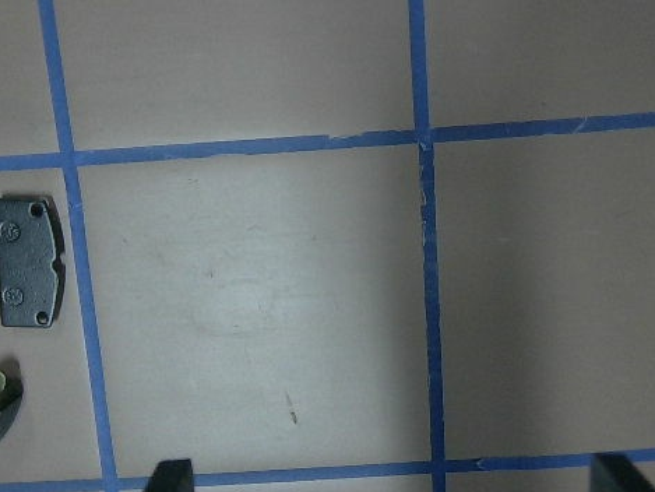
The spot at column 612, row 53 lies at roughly 42 centimetres from the camera.
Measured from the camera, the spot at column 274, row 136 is 43 centimetres away.
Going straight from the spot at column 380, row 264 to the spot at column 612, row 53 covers 21 centimetres.
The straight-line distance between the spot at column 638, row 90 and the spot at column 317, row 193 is 22 centimetres.
